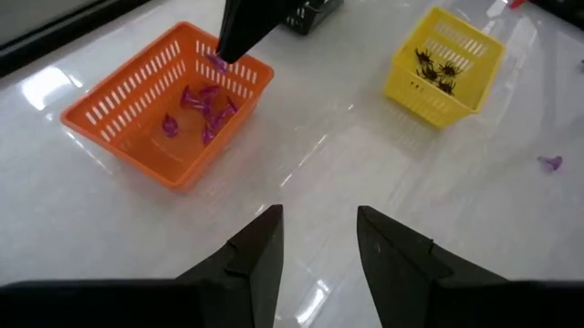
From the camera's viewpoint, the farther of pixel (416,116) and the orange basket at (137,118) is pixel (416,116).
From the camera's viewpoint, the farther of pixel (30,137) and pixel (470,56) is pixel (470,56).
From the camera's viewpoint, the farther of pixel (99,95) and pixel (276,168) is pixel (276,168).
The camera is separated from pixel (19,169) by 26 cm.
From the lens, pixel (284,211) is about 29 cm away.
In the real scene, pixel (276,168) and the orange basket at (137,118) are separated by 15 cm, point to point.
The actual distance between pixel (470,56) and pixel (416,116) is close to 13 cm.
